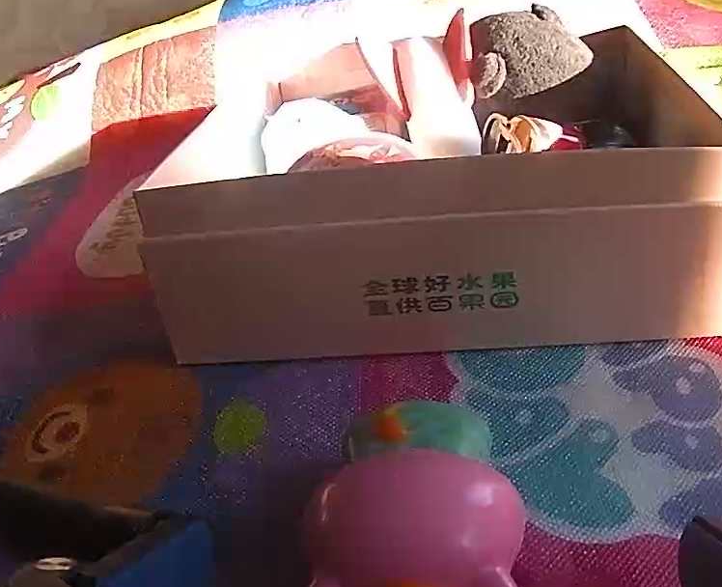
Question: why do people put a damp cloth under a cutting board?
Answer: It keeps the board from sliding around while you chop.

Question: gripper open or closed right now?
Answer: Open, jaws wide apart

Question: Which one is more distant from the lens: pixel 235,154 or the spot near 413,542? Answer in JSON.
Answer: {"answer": "pixel 235,154"}

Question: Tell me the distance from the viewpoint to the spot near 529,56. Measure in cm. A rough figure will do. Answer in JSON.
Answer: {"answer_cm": 30}

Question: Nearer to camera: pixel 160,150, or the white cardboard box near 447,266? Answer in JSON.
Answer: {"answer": "white cardboard box near 447,266"}

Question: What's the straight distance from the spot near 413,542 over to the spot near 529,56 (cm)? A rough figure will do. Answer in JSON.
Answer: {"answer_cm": 24}

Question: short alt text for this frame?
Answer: Box of assorted items on a colorful mat

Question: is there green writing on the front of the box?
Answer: Yes, there are green Chinese characters on the front.

